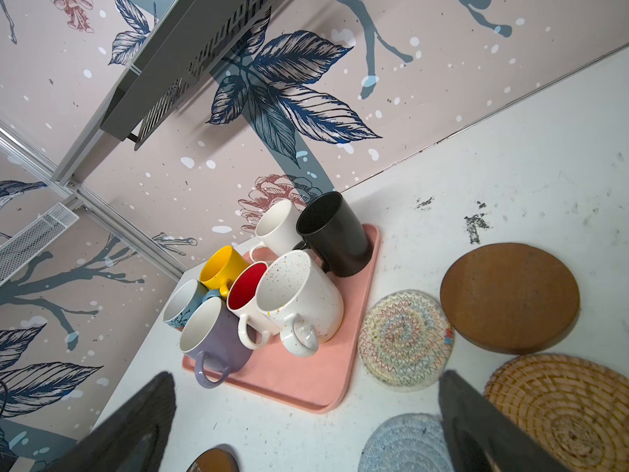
Give the depth of the spot at pixel column 250, row 331 relative to the camera. Report lengths in meters. Digits only.
=> 0.420
For the spot at pixel column 35, row 271 and the spot at pixel column 69, row 54, how much farther from the camera is the first, in meters? Digits only.
=> 0.102
Estimate the distance from the camera to the spot at pixel column 32, row 387. Report lengths in meters. Digits only.
=> 0.575
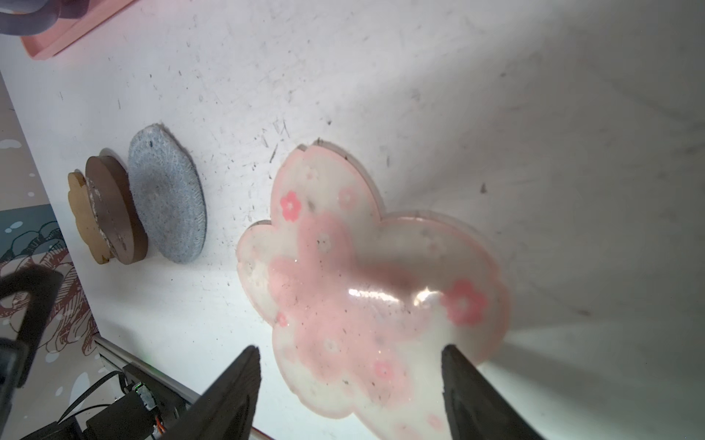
Give the depth of the spot at pixel column 571, row 118 relative to the camera. Report lengths in meters. Digits only.
=> 0.068
For the spot at pixel column 281, row 403 and the spot at pixel column 635, row 332, how much farther from the camera is the first, in meters? Digits only.
=> 0.116
Estimate the distance from the camera to the spot at pixel column 299, row 221. Report lengths in meters. Digits only.
=> 0.132
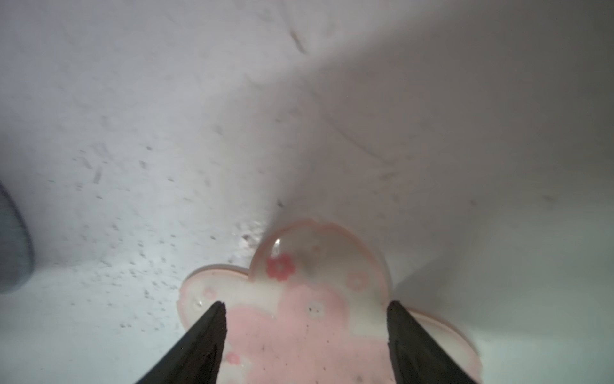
Give the depth of the spot at pixel column 93, row 339 relative to the camera. Report lengths in meters. Digits only.
=> 0.162
For the spot at pixel column 98, row 246 and the spot at pixel column 339, row 299, how much farther from the camera is the first, in meters? Digits only.
=> 0.027
Estimate the distance from the camera to the spot at pixel column 256, row 281. Report lengths in meters. Digits only.
=> 0.110
